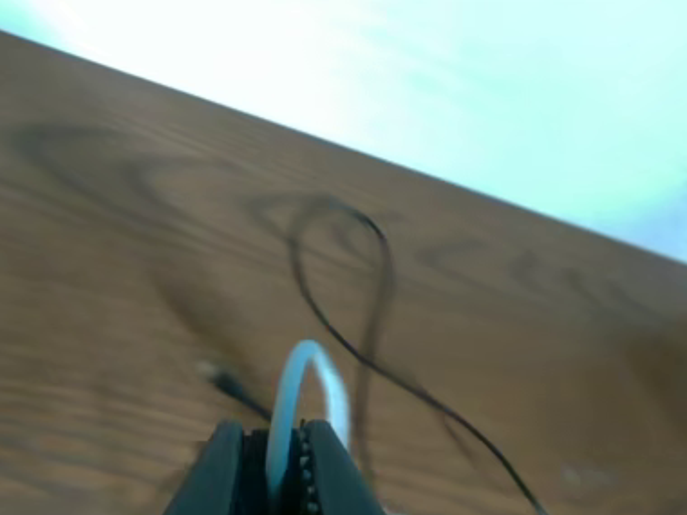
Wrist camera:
- Tell me how far into the scene the spot at column 221, row 382 sits, measured from the camera. In meters, please.
- 0.446 metres
- The spot at column 413, row 394 or the spot at column 116, row 418, farther from camera?
- the spot at column 413, row 394
- Find the distance between the spot at column 40, row 280 and the camera. In meters, please.
- 0.397 metres
- Give me the range from the camera to the spot at column 264, row 327. In meters, please.
- 0.485 metres
- Is the gap between the camera and the spot at column 288, row 2 smaller than 1 metre? Answer yes or no.
- yes
